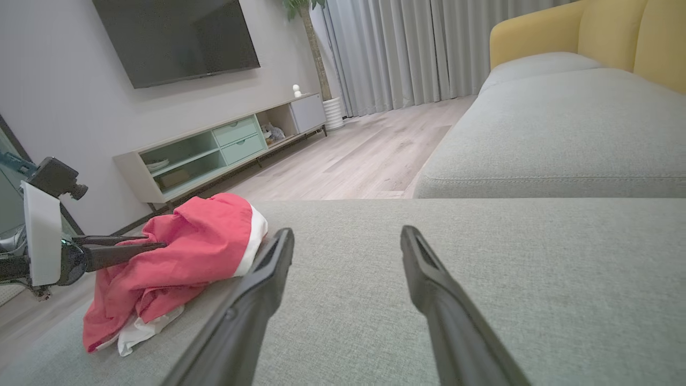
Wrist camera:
Between the spot at pixel (x=469, y=139) and the spot at pixel (x=495, y=20), the object deeper in the scene is the spot at pixel (x=495, y=20).
The spot at pixel (x=506, y=26) appears at a camera distance of 2.06 metres.
Seen from the camera, the spot at pixel (x=276, y=183) lies at a depth of 1.94 metres.
Measured from the camera, the spot at pixel (x=187, y=105) sits behind the spot at pixel (x=609, y=164) by 1.75 metres.
The depth at the spot at pixel (x=464, y=133) is 0.66 metres.
The segment joining the spot at pixel (x=609, y=164) and the spot at pixel (x=469, y=139) has a length of 0.27 metres.
The spot at pixel (x=495, y=20) lies at a distance from the spot at pixel (x=276, y=183) of about 2.80 metres.
Taking depth into account, the spot at pixel (x=187, y=105) and the spot at pixel (x=464, y=133) are 2.28 metres apart.
